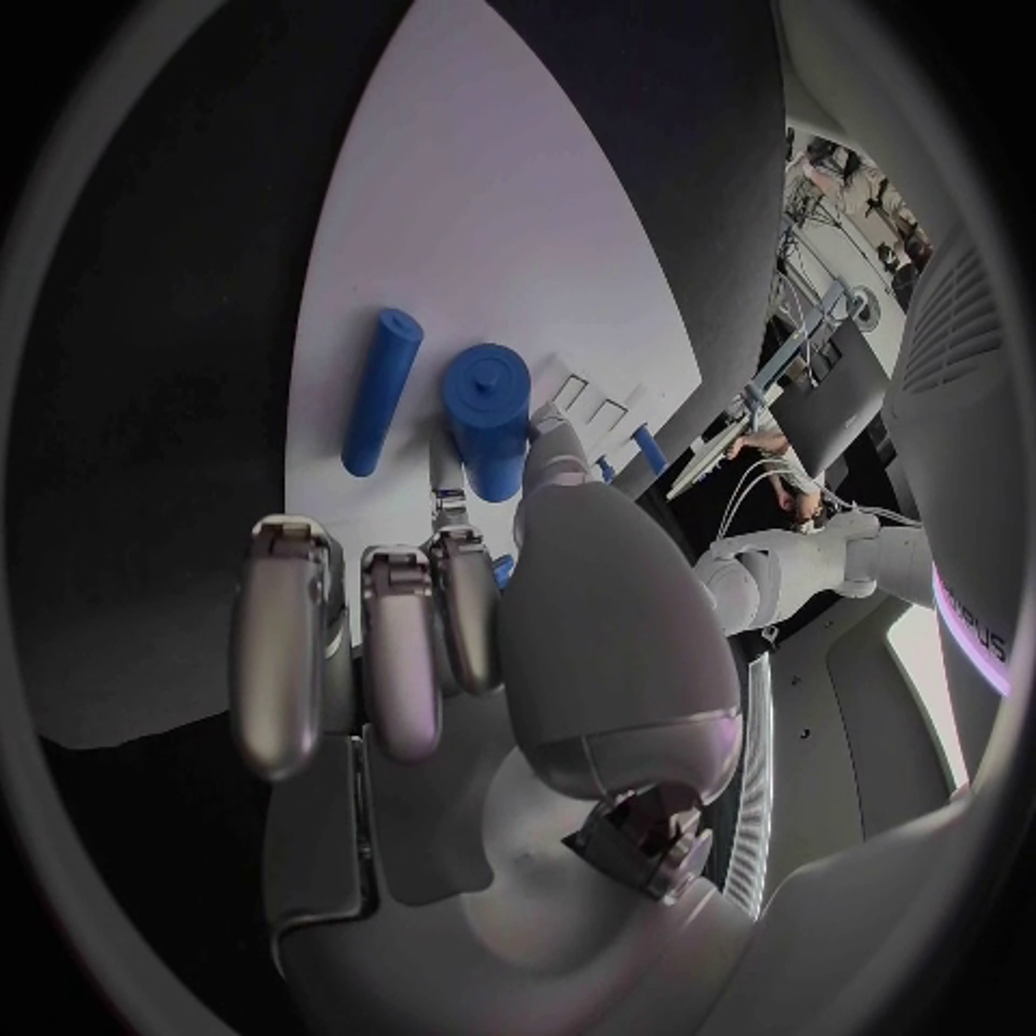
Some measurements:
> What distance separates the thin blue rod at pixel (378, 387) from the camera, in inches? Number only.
3.1
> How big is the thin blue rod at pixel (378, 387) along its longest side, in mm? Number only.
49
